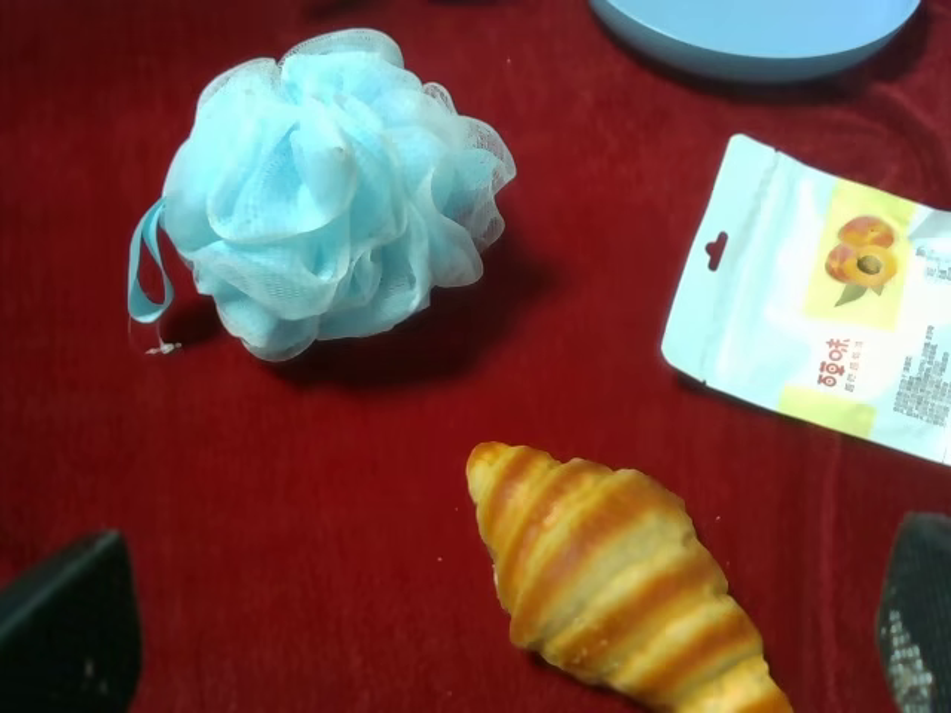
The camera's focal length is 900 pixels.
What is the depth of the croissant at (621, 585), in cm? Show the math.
Real span ~ 7.8 cm
Edge pixels: (519, 646), (699, 541)
Span in the image = sqrt((699 - 519)**2 + (646 - 541)**2) = 208 px
Depth = focal length * real span / span in the image = 900 * 7.8 / 208 = 33.8 cm
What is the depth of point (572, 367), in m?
0.42
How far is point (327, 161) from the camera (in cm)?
33.6
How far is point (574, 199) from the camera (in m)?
0.48
